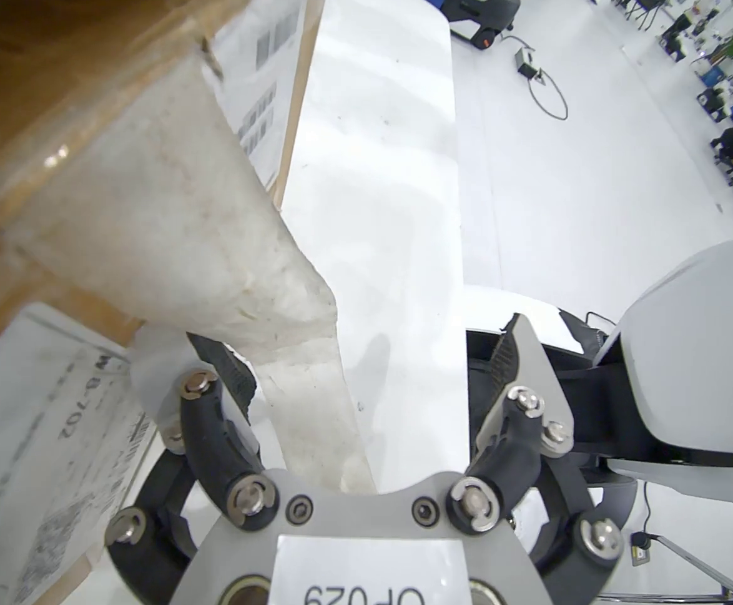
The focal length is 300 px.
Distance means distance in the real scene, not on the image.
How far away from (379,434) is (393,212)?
0.616ft

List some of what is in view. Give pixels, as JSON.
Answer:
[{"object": "peeled tape strip", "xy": [176, 216]}]

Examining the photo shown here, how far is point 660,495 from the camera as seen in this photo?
123.1 cm

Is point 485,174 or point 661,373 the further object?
point 485,174

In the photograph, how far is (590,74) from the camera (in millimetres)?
2677

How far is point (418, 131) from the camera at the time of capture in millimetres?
335

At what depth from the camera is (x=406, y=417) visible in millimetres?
206

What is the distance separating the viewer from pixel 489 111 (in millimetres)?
1743

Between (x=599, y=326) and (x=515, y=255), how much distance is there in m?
0.548

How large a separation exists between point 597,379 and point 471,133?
1.468 metres

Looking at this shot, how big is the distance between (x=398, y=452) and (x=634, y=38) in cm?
673.3

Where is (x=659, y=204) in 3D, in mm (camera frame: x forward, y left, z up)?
(2187, -2245, 751)

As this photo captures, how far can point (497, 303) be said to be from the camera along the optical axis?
728 millimetres

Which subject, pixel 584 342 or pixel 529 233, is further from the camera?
pixel 529 233

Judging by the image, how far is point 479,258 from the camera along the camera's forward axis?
4.176 feet

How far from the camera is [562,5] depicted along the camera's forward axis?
3310 millimetres

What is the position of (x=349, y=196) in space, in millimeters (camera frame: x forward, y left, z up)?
(264, 15, 94)

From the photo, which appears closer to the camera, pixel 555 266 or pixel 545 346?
pixel 545 346
